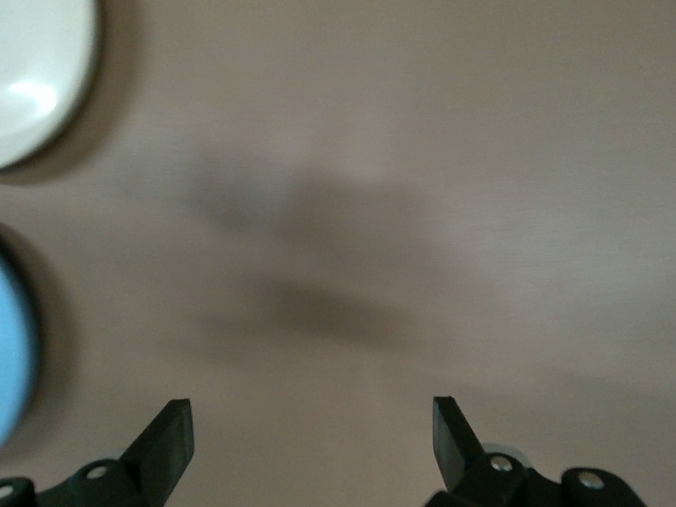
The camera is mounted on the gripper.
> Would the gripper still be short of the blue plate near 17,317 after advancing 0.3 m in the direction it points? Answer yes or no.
No.
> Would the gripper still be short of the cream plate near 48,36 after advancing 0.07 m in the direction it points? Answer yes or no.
Yes.
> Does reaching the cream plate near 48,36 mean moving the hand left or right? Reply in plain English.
For the cream plate near 48,36, it's left.
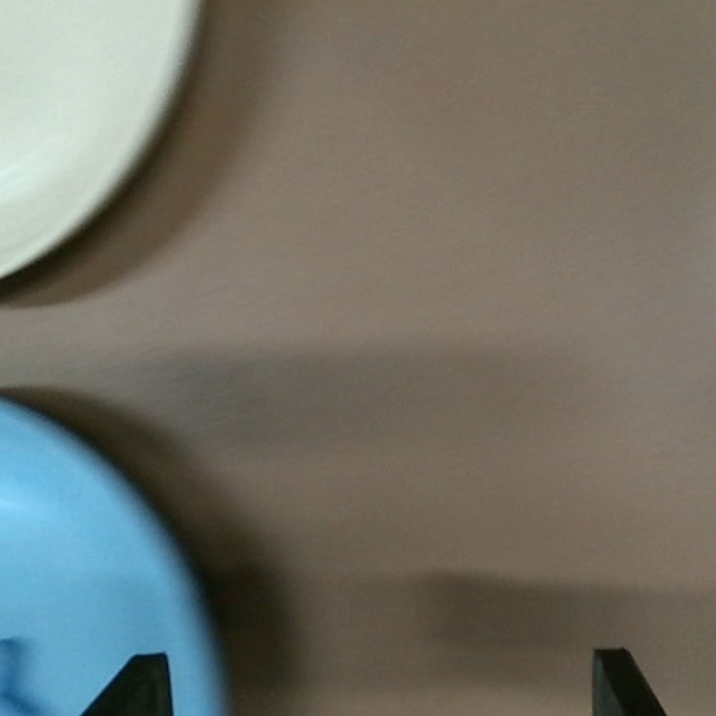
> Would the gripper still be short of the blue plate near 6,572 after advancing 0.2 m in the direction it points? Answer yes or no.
No.
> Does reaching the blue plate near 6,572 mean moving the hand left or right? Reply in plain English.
For the blue plate near 6,572, it's left.
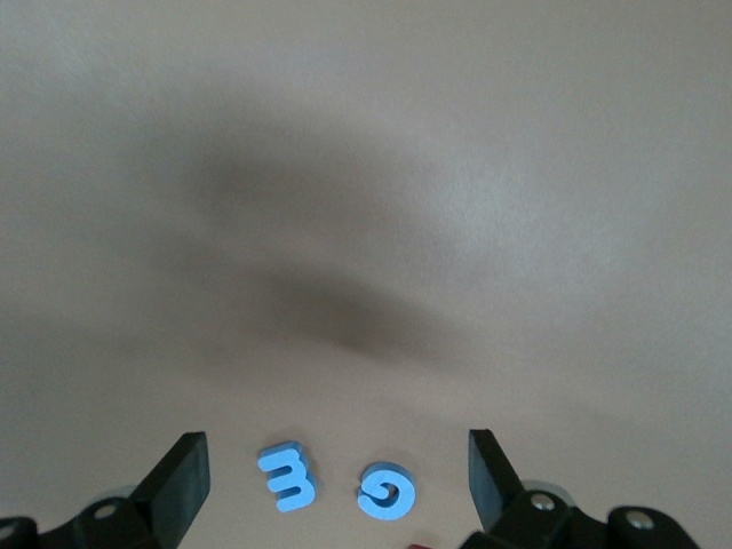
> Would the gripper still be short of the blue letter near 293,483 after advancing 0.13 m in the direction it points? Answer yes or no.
No.
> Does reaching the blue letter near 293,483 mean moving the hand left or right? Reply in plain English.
For the blue letter near 293,483, it's left.
